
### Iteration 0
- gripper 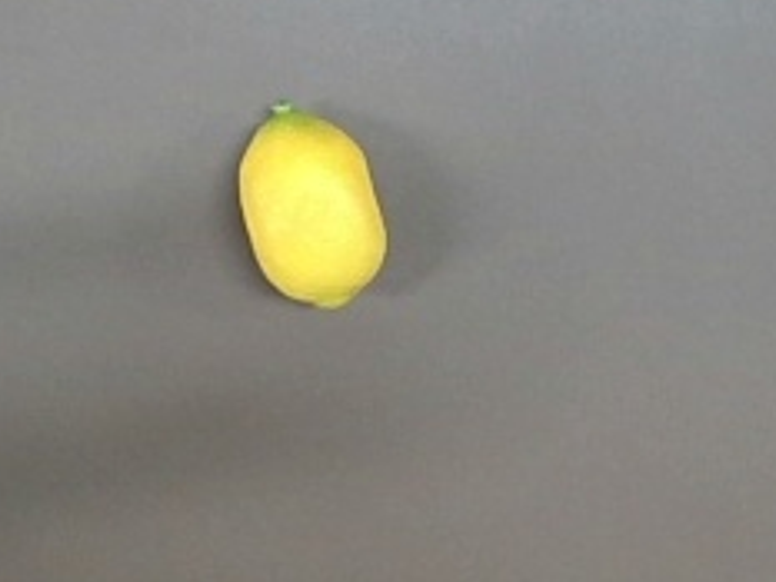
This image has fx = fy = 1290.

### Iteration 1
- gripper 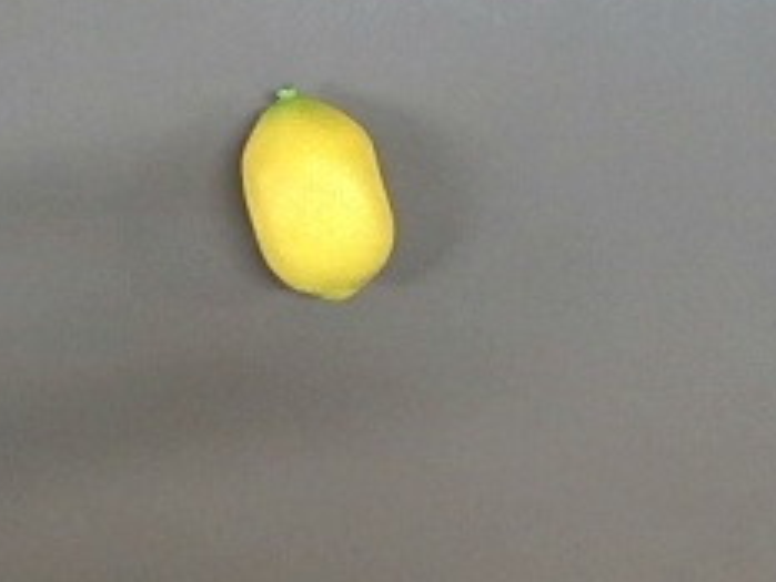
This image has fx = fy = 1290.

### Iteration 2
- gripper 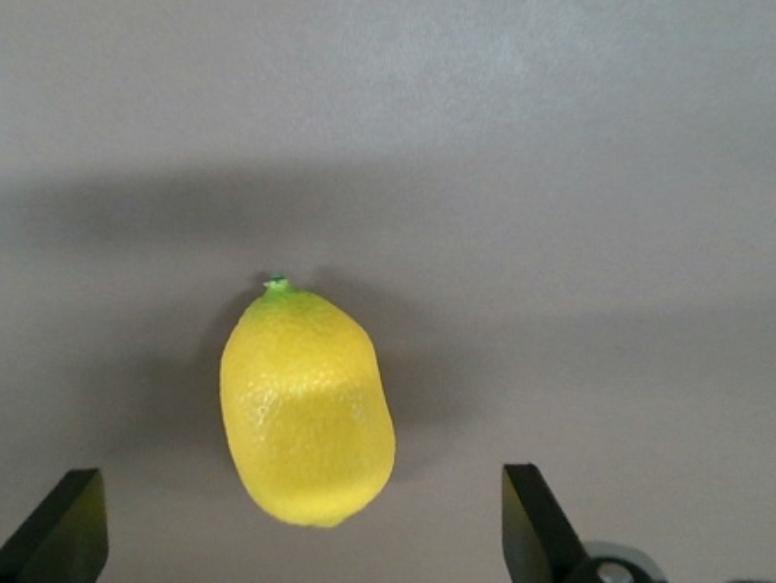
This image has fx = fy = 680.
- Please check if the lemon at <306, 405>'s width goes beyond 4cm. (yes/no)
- yes
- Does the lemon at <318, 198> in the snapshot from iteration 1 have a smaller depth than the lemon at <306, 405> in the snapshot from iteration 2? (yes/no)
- no
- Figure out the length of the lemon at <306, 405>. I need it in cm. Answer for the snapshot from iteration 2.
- 9.3cm
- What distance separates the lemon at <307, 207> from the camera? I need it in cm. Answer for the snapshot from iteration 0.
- 55.1cm
